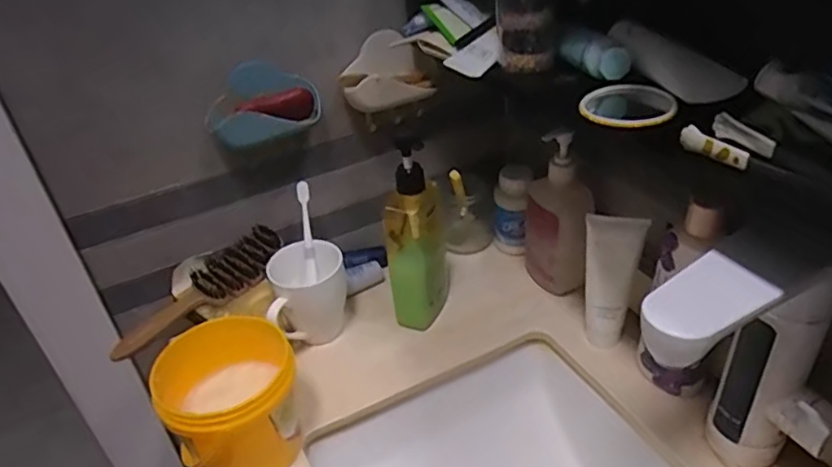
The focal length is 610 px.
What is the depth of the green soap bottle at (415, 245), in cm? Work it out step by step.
Opposite edges: (404, 136), (427, 329)
Actual size ≈ 21.8 cm
Size in the image = √((427 − 404)² + (329 − 136)²) = 194 px
Depth = focal length × actual size ÷ size in the image = 610 × 21.8 ÷ 194 = 68.5 cm
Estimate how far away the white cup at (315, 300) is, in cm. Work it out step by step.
Opposite edges: (313, 239), (313, 345)
Actual size ≈ 12.1 cm
Size in the image = 345 − 239 = 106 px
Depth = focal length × actual size ÷ size in the image = 610 × 12.1 ÷ 106 = 69.6 cm
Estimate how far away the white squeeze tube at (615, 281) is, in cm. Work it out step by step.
Opposite edges: (618, 216), (606, 348)
Actual size ≈ 13.6 cm
Size in the image = √((618 − 606)² + (348 − 216)²) = 133 px
Depth = focal length × actual size ÷ size in the image = 610 × 13.6 ÷ 133 = 62.4 cm
